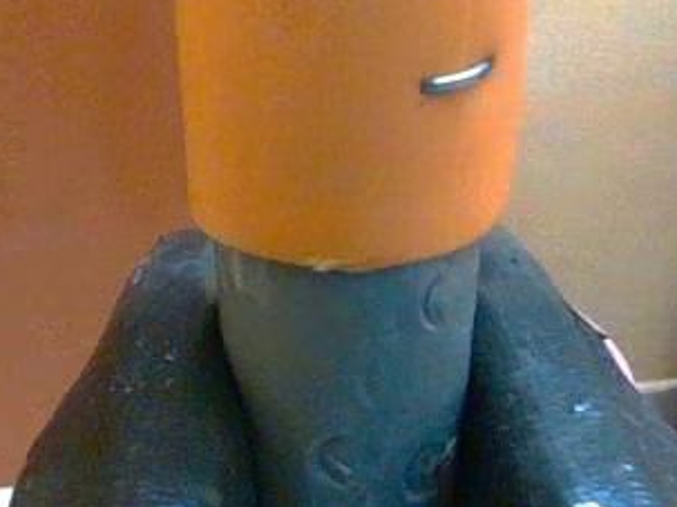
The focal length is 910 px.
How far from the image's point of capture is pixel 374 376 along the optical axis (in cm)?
6.6

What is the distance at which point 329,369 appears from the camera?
0.065m

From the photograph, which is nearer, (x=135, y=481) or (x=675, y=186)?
(x=135, y=481)

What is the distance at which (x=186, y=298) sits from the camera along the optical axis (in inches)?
2.88

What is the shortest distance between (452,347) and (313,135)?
0.020 m

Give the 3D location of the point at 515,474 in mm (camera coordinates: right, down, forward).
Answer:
(12, 15, 65)

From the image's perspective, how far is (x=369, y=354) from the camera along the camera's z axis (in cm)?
6.5

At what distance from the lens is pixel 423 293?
0.064 meters

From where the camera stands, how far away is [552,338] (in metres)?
0.071

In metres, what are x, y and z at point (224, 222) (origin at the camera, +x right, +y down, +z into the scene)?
(-0.008, -0.002, 0.064)

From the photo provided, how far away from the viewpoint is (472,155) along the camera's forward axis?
0.061 m

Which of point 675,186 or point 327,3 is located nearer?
point 327,3

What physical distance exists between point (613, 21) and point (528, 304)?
2.804 feet

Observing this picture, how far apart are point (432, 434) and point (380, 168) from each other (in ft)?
0.075

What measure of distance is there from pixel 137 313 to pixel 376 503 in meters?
0.024

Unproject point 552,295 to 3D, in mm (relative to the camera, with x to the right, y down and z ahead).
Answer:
(17, 3, 75)

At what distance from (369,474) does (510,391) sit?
12mm

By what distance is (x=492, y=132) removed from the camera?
0.062 meters

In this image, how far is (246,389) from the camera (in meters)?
0.070
